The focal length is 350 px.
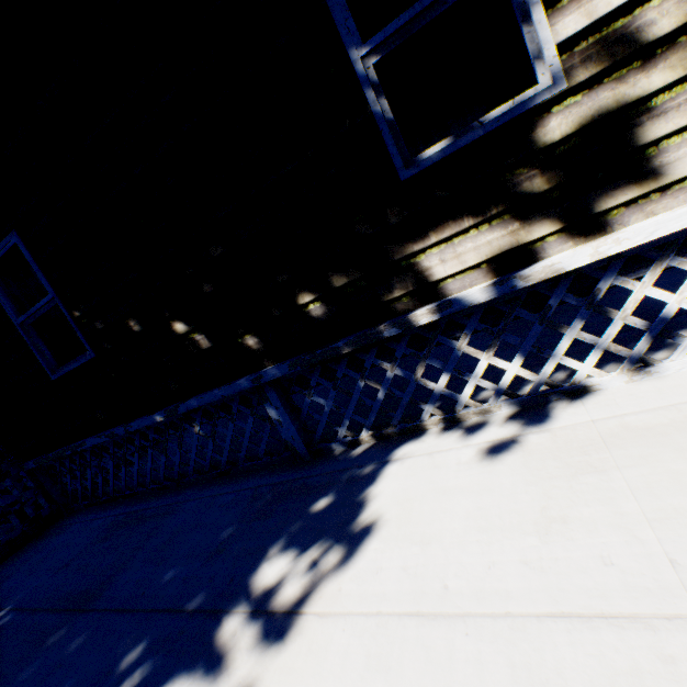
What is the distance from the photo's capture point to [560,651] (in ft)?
4.28

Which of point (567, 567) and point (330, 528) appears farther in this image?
point (330, 528)

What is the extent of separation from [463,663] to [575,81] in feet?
9.66

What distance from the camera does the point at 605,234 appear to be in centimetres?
218

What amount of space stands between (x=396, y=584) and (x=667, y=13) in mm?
3265

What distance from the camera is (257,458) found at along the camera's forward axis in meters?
4.34

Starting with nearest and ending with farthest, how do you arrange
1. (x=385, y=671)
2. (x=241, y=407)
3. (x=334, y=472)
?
(x=385, y=671) → (x=334, y=472) → (x=241, y=407)

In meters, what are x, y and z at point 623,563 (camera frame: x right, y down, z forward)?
(1.17, 0.92, 1.47)

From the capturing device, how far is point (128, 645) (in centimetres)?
236

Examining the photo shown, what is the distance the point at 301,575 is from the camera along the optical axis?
2235mm

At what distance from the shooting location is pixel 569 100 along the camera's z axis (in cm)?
201

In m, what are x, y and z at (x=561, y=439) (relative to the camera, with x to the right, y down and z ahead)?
(1.42, 0.62, 2.29)

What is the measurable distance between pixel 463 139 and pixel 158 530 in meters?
4.52

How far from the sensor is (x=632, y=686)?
1141 mm

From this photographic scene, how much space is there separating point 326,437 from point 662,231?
3.30 meters

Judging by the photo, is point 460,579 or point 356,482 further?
point 356,482

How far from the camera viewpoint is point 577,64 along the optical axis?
6.39 ft

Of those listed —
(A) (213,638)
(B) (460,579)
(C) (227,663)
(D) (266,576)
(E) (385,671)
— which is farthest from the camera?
(D) (266,576)

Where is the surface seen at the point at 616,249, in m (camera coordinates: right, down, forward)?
(1.64, -0.57, 2.10)

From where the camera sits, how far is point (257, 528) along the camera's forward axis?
294 centimetres

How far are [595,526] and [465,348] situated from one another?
56.2 inches

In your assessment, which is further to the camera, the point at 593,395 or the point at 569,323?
the point at 569,323

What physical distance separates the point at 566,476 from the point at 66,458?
6.48 metres
